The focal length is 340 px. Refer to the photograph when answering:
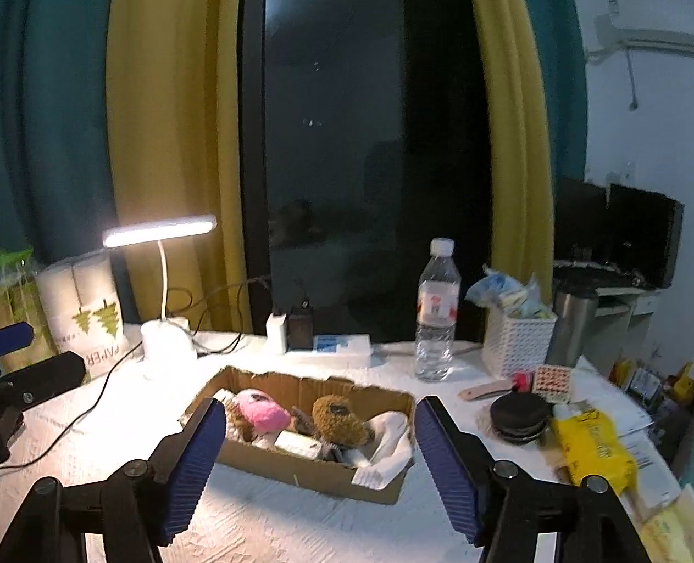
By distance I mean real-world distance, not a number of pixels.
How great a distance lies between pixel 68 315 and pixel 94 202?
31.6 centimetres

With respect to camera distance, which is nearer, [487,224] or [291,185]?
[291,185]

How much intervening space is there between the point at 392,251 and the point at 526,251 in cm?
45.7

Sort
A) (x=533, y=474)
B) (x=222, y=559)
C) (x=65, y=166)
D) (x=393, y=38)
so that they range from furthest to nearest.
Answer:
(x=393, y=38) → (x=65, y=166) → (x=533, y=474) → (x=222, y=559)

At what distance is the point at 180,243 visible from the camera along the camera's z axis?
0.660 metres

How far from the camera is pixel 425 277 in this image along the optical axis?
494mm

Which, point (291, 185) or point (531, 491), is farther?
point (291, 185)

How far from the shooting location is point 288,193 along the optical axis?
3.017 feet

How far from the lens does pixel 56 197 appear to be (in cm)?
52.9

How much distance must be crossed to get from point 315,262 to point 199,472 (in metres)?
0.940

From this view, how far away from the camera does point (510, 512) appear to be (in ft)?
0.202

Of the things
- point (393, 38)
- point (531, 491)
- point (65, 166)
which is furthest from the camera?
point (393, 38)

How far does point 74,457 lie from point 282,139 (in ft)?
2.841

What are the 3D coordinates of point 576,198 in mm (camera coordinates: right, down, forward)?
(1093, -416, 1308)

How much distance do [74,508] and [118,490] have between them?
0.054ft

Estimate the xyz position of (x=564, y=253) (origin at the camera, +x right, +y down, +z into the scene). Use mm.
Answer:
(1033, -152, 1367)

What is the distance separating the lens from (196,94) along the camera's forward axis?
61.4 cm

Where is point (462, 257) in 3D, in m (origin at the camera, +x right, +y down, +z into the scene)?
(0.406, -0.090, 1.136)

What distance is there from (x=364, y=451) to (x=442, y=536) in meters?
0.134

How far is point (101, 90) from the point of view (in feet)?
1.683

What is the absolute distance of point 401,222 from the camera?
3.515ft

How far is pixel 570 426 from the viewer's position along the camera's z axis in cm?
33.5

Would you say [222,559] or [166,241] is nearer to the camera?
[222,559]
